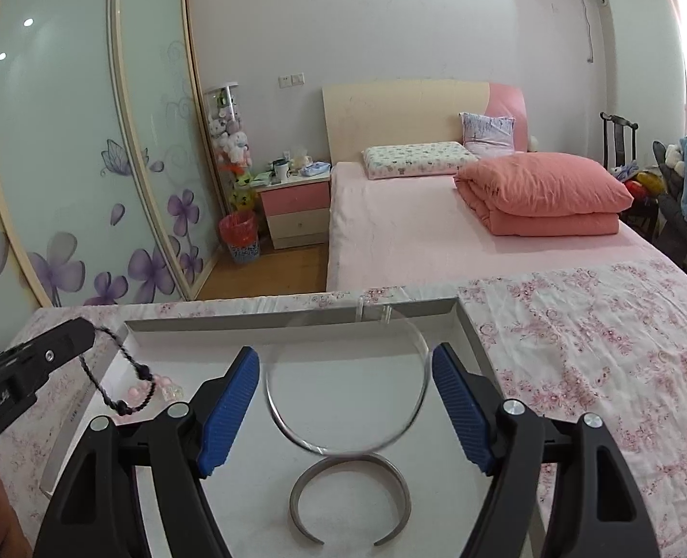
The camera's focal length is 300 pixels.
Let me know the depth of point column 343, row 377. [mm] around 213 mm
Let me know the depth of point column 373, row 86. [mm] around 1640 mm
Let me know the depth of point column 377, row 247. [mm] around 982 mm
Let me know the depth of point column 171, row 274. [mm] around 1439 mm
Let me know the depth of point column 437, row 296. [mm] around 281 mm
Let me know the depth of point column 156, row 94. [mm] around 1181 mm
